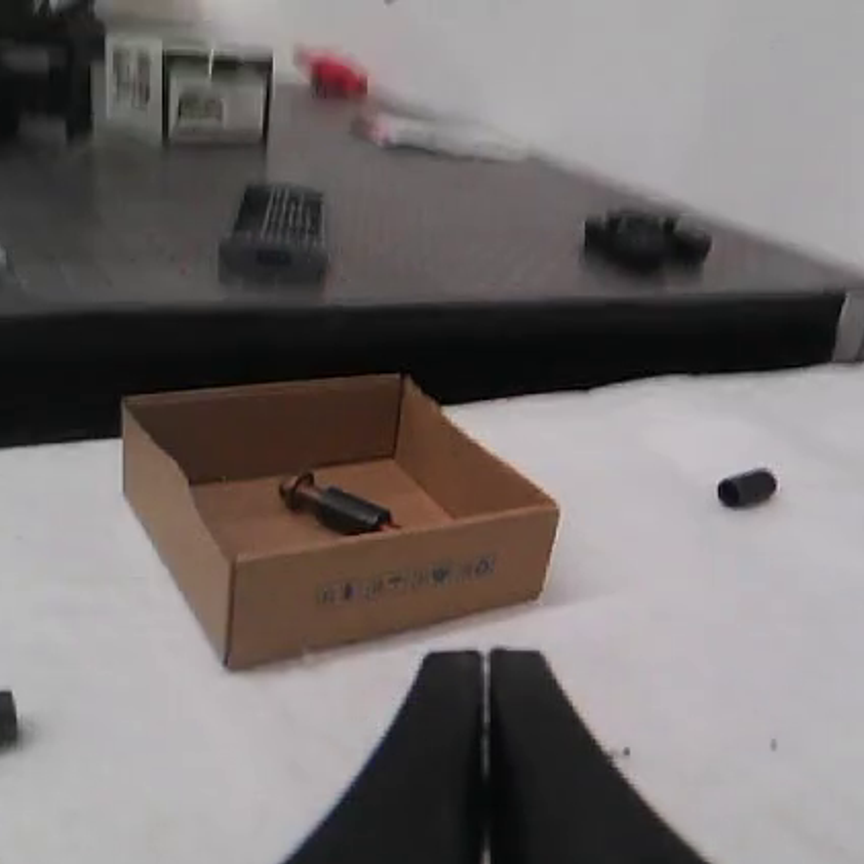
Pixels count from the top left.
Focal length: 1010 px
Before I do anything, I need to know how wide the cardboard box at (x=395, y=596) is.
about 17.8 cm
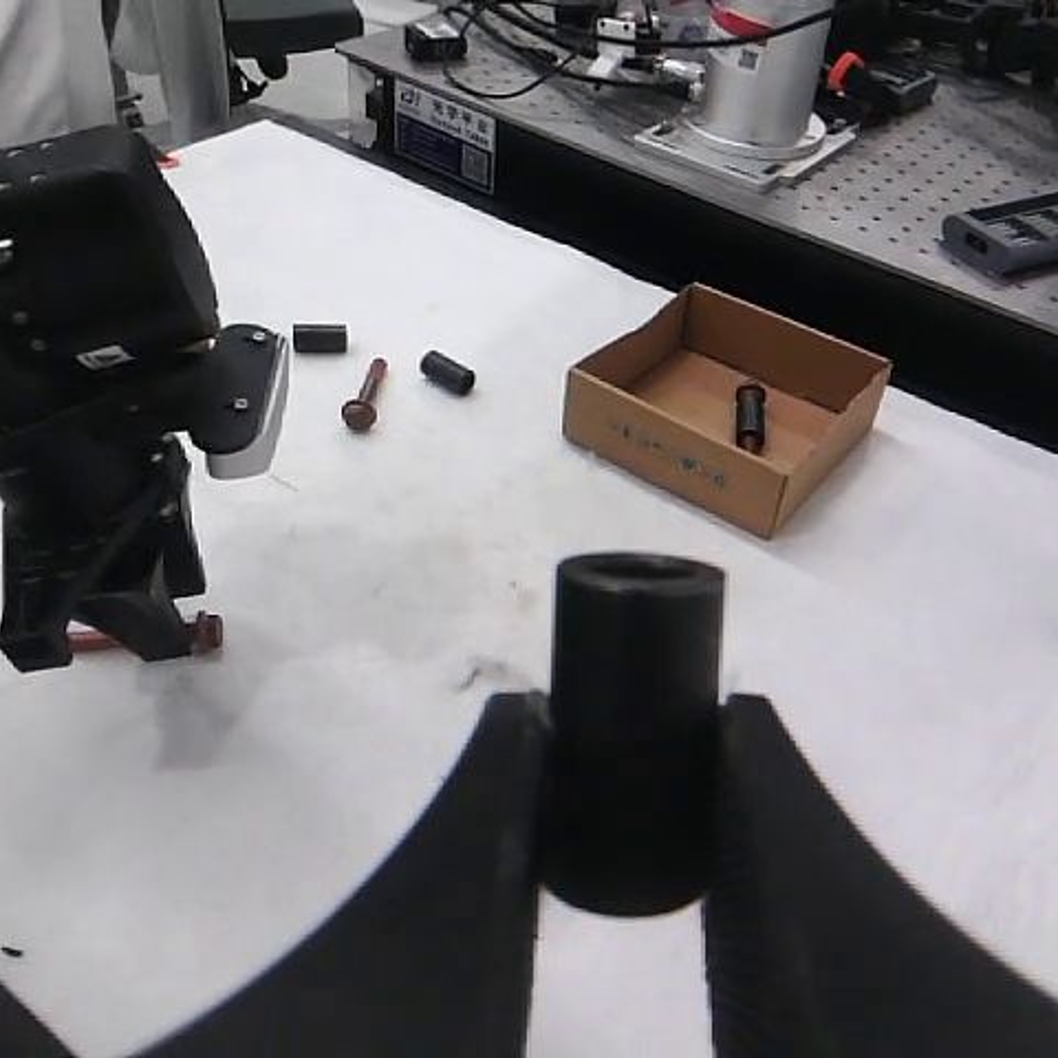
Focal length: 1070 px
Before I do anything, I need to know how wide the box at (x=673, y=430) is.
about 16.4 cm
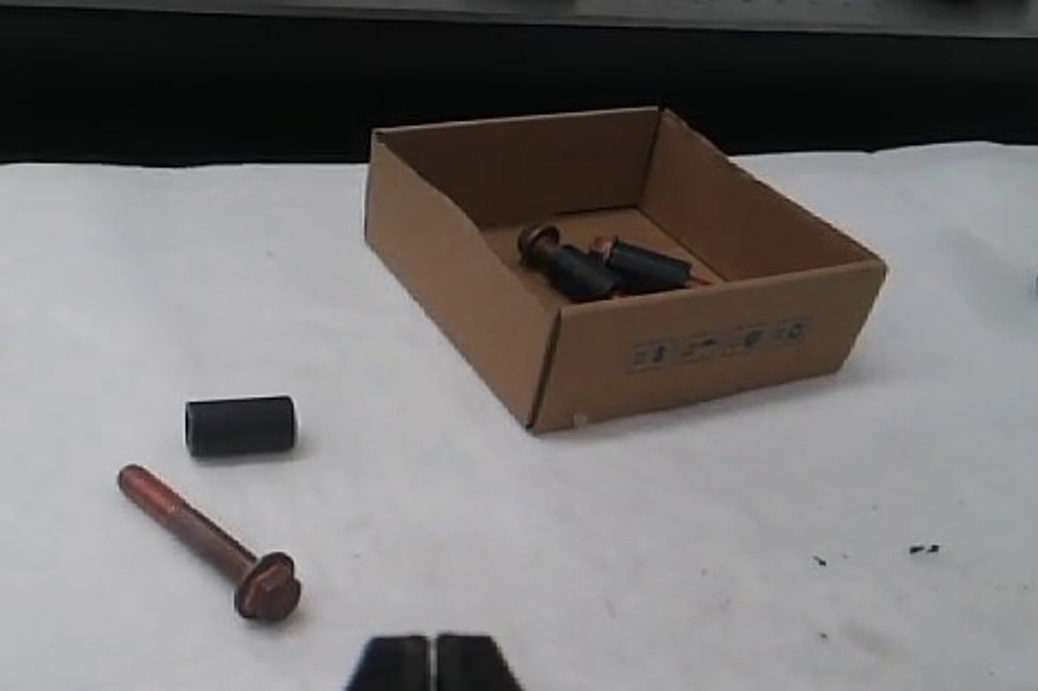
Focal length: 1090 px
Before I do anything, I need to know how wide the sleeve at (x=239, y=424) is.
about 1.8 cm
